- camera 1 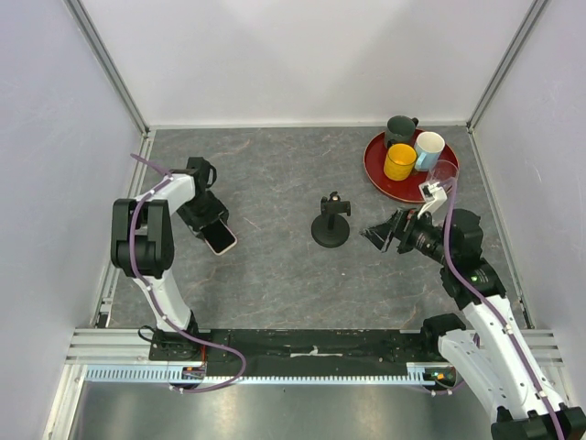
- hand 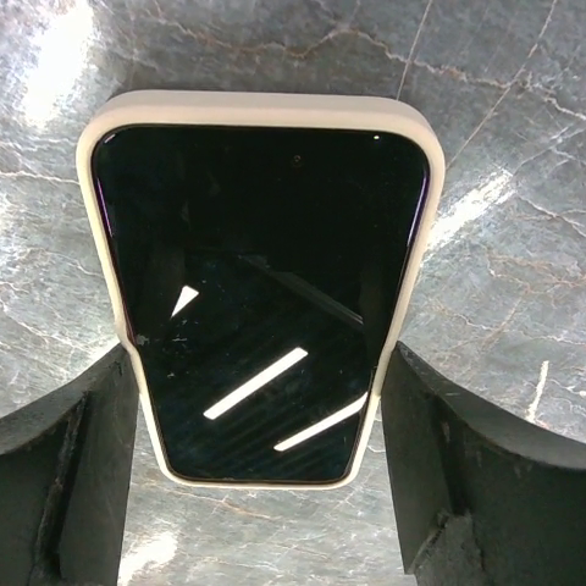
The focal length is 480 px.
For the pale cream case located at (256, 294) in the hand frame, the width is 7.6 cm.
